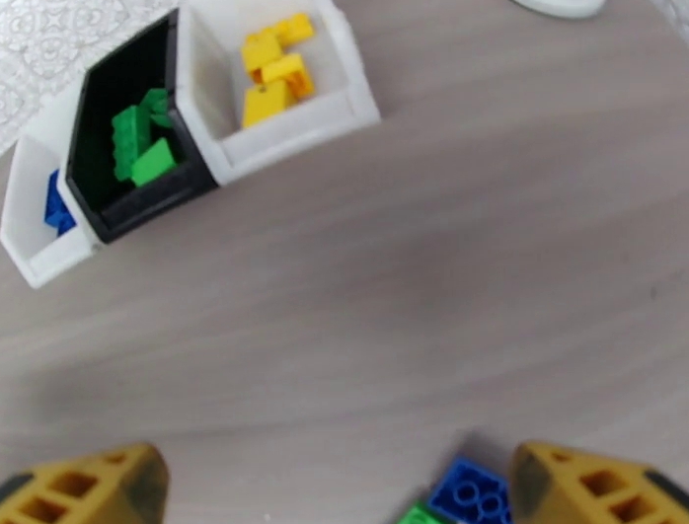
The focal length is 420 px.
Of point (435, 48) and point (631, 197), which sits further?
point (435, 48)

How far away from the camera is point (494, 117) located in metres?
0.262

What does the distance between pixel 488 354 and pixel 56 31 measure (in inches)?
24.51

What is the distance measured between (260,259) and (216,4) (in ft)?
0.765

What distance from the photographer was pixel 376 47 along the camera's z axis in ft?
1.010

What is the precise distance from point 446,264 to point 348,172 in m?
0.094

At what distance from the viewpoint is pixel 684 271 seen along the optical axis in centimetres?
19.4

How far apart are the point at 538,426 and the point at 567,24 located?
12.48 inches

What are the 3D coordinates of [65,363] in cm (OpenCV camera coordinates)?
(-26.9, 9.7, 31.7)

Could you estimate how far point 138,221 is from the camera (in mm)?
290

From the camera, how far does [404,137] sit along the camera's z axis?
27.6 centimetres

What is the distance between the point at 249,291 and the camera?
0.911 ft

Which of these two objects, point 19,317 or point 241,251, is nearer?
point 241,251

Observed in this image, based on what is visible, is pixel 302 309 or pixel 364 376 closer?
pixel 364 376

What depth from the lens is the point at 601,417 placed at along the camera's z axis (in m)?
0.191

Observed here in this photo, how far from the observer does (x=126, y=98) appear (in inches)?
13.93

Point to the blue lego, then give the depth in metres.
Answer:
(474, 497), 0.184 metres

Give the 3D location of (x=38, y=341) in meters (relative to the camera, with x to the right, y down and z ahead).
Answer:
(-0.329, 0.084, 0.339)
